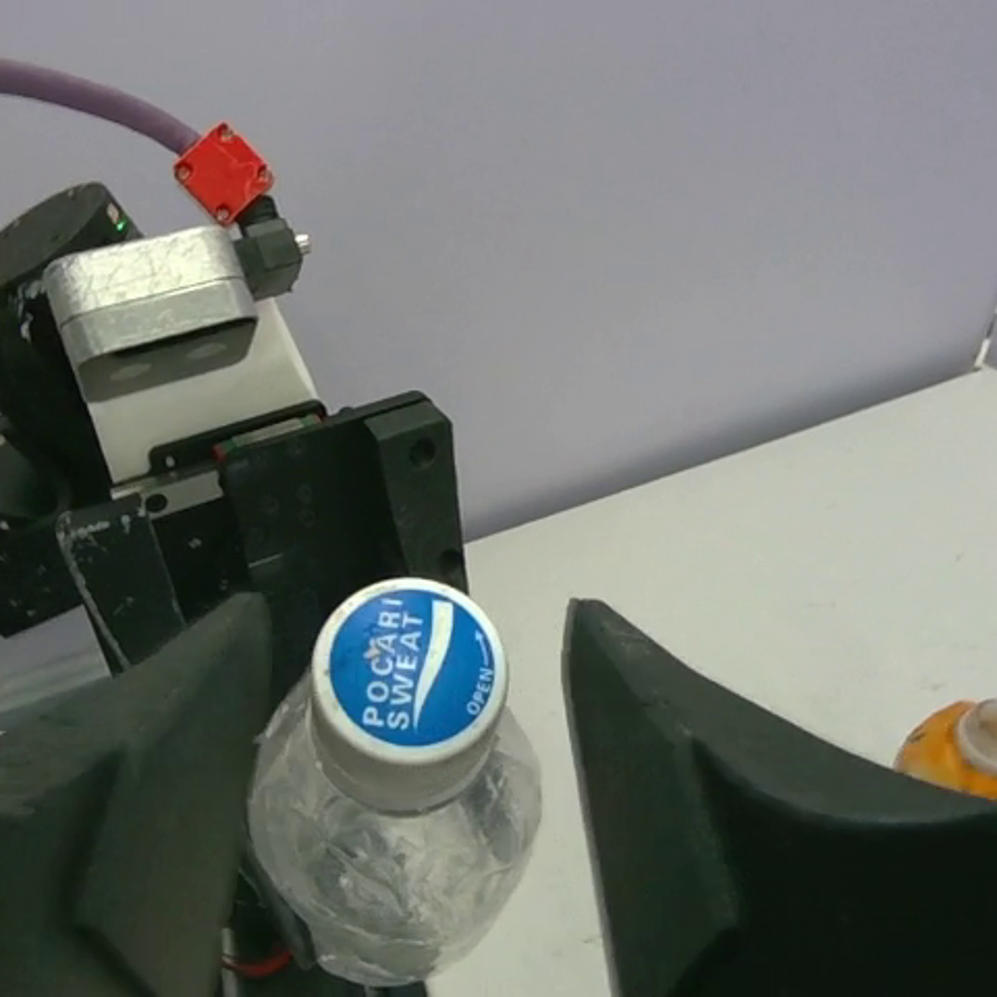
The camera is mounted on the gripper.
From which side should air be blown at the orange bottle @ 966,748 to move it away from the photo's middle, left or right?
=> left
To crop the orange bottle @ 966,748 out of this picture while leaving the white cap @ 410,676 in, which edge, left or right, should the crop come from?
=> right
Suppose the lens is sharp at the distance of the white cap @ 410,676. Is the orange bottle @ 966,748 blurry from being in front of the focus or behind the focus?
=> behind the focus
